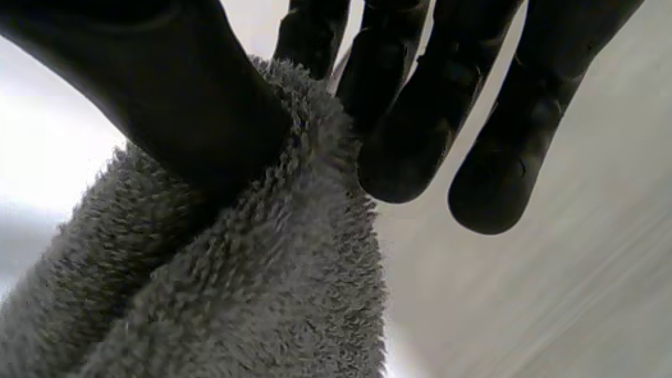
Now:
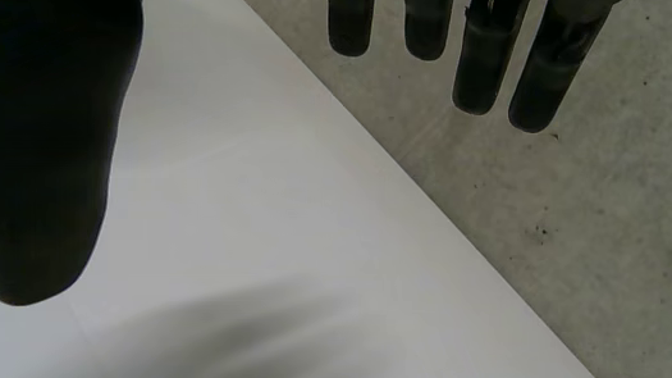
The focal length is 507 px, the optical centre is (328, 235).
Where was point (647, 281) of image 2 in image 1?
out of view
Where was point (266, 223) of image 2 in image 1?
out of view
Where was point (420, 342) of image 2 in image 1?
out of view
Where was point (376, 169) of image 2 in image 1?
out of view
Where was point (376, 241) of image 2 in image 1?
out of view
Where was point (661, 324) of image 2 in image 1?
out of view
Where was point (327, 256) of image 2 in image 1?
out of view
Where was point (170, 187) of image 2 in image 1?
out of view
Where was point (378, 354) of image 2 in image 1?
out of view
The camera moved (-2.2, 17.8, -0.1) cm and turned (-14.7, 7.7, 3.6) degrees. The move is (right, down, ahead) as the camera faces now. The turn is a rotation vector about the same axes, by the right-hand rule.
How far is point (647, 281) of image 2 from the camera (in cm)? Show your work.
Match in image 1: out of view, so can't triangulate
Depth ≈ 56.9 cm
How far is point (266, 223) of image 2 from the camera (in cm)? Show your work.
Match in image 1: out of view, so can't triangulate
Depth ≈ 38.1 cm
